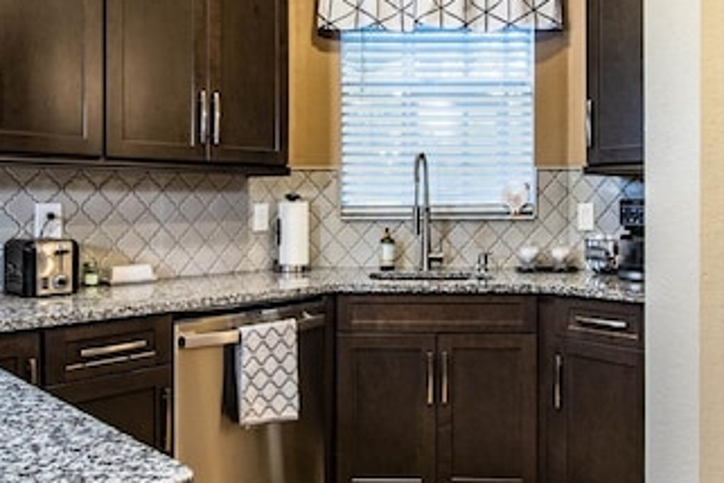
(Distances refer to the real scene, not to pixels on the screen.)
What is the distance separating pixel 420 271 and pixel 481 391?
2.11ft

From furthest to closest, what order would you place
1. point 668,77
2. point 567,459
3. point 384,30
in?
point 384,30, point 567,459, point 668,77

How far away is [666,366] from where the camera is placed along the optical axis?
7.51 feet

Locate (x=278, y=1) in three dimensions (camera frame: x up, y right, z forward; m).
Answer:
(1.02, -0.35, 3.00)

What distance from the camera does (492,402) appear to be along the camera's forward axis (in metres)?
2.84

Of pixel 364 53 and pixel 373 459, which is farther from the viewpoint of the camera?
pixel 364 53

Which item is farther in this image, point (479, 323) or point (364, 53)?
point (364, 53)

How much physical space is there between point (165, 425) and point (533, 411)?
4.56 ft

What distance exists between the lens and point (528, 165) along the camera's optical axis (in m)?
3.41

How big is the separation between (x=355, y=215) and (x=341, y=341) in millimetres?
766

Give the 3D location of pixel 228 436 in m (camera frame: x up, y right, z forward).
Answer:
(-0.68, -0.47, 2.55)

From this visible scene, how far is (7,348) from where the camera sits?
2.02 m

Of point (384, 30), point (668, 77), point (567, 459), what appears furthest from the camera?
point (384, 30)

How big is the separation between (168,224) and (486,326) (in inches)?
54.4

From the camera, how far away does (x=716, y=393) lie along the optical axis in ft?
7.24

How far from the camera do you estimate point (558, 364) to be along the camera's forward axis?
2753 millimetres

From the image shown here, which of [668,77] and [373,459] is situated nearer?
[668,77]

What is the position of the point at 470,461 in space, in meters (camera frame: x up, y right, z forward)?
(-0.86, 0.43, 2.86)

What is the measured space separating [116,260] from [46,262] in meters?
0.42

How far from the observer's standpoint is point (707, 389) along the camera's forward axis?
7.25 ft

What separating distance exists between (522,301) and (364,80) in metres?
1.31

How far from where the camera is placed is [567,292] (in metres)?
2.69

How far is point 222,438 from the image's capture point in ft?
8.29
